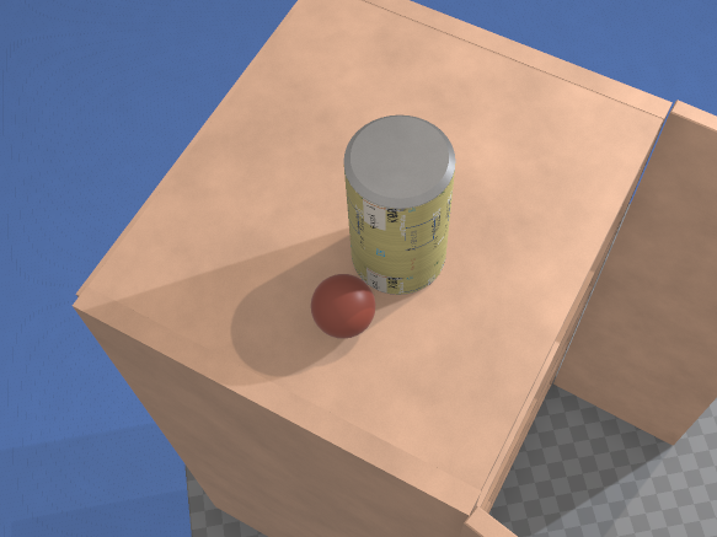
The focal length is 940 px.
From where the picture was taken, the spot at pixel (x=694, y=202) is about seventy-eight centimetres away.
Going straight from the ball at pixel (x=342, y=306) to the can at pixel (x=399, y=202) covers nine centimetres.
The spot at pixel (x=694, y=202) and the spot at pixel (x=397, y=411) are thirty-four centimetres apart.
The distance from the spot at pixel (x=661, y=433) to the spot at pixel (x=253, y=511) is fifty-two centimetres.
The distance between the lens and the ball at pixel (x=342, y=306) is sixty centimetres.
